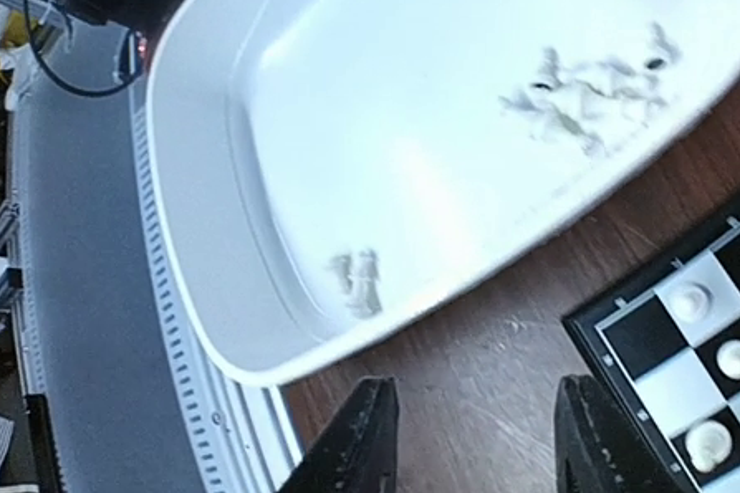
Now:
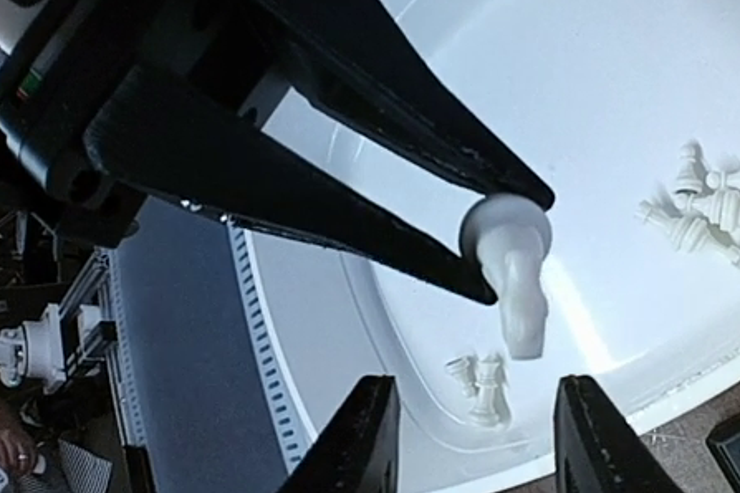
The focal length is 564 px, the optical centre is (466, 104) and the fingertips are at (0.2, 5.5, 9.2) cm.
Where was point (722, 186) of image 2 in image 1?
[572, 80]
